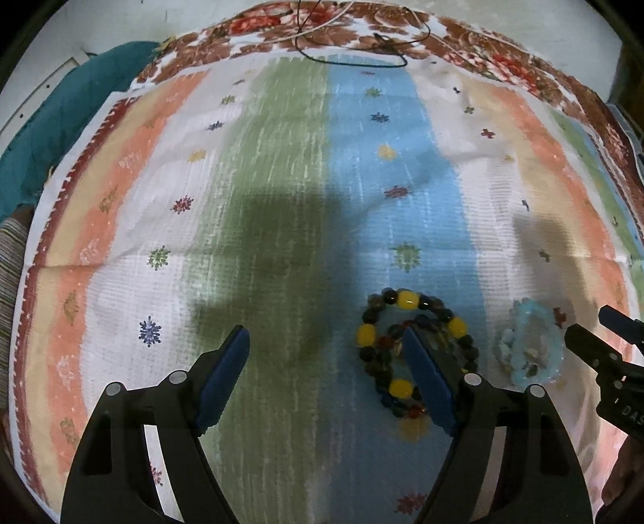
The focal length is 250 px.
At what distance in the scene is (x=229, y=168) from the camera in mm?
207

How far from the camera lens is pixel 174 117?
0.846 ft

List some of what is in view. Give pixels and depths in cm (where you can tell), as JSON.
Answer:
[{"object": "striped cloth", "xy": [282, 161], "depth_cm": 20.8}, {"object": "thin black cord", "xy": [351, 64]}, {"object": "pale blue bead bracelet", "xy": [531, 319]}]

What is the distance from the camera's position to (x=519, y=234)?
0.173 m

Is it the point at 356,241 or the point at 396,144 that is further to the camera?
the point at 396,144

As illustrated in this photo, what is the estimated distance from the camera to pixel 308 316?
15.5 centimetres

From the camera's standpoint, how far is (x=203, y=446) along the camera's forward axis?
114 mm

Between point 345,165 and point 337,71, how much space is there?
22.2 cm

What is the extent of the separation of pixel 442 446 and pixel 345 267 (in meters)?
0.143

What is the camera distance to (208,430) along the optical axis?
120 mm

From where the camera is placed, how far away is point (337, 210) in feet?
0.612

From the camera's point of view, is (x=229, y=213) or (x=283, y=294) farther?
(x=229, y=213)

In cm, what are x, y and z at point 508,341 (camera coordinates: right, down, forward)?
(13.4, 5.5, 13.9)

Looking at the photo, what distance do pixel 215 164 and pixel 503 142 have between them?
1.109 ft

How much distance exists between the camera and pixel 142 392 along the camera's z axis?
0.061m

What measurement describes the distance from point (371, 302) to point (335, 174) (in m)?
0.112

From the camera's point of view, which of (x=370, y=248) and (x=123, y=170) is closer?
(x=370, y=248)

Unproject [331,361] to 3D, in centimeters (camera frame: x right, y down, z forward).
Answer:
(0.3, 5.8, 14.3)
